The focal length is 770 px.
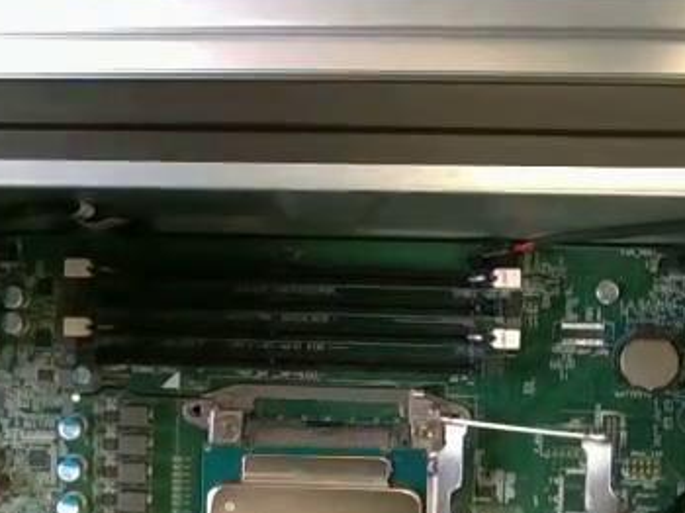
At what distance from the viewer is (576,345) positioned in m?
0.285

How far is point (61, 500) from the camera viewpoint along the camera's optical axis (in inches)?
10.24

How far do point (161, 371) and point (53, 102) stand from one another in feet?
0.525

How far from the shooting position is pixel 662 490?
0.283 m

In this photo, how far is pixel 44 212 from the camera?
9.26 inches

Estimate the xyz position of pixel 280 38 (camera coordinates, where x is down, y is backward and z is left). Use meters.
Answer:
(-0.037, -0.133, 0.011)

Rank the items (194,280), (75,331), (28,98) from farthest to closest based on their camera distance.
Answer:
1. (194,280)
2. (75,331)
3. (28,98)

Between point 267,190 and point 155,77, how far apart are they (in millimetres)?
27

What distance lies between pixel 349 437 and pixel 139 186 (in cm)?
16.1

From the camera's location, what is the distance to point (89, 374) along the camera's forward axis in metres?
0.265

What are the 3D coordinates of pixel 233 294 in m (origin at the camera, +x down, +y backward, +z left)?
(0.014, -0.277, 0.040)

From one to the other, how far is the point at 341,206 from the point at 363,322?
0.064 metres

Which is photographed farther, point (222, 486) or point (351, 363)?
point (351, 363)

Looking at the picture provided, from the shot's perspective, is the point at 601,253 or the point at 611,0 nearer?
the point at 611,0

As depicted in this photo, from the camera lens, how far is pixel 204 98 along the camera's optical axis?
0.132 meters

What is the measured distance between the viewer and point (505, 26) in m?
0.135

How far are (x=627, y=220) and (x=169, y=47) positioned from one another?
16.1 cm

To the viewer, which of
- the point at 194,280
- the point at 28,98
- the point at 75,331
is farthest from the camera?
the point at 194,280

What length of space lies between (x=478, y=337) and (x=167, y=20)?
17.6cm

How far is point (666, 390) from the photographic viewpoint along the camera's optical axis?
0.285 m

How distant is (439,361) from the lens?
0.279 meters

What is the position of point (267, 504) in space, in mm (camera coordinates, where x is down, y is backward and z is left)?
(45, -137, 14)

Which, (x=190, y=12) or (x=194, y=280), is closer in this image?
(x=190, y=12)
